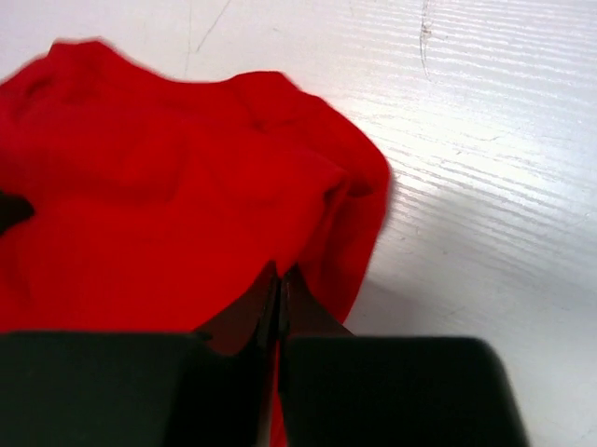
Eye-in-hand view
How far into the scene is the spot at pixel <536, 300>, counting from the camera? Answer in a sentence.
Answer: The spot at pixel <536, 300> lies at roughly 0.147 meters from the camera.
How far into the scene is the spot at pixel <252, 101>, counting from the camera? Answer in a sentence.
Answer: The spot at pixel <252, 101> lies at roughly 0.185 meters from the camera.
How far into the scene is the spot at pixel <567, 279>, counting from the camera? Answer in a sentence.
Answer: The spot at pixel <567, 279> lies at roughly 0.143 meters from the camera.
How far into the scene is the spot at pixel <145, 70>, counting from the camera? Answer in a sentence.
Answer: The spot at pixel <145, 70> lies at roughly 0.211 meters from the camera.
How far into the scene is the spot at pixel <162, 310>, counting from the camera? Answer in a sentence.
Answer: The spot at pixel <162, 310> lies at roughly 0.196 meters from the camera.
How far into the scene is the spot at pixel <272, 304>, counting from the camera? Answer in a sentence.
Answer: The spot at pixel <272, 304> lies at roughly 0.100 meters from the camera.
